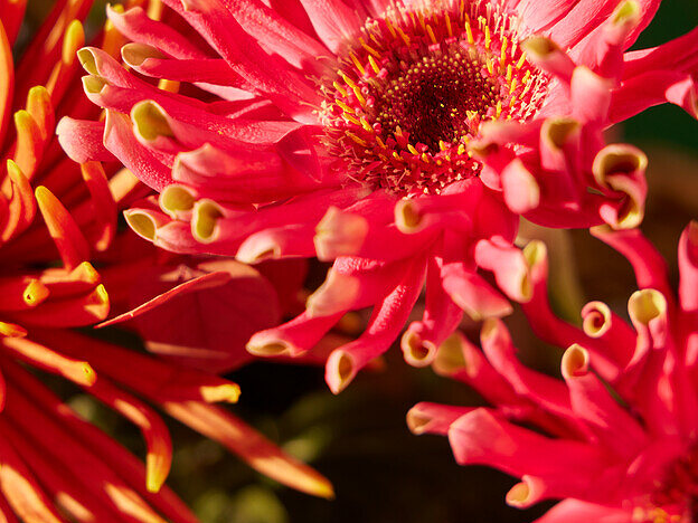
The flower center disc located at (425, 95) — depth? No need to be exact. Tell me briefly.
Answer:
Maybe 11 inches.
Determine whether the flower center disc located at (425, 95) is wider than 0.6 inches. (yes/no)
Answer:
yes
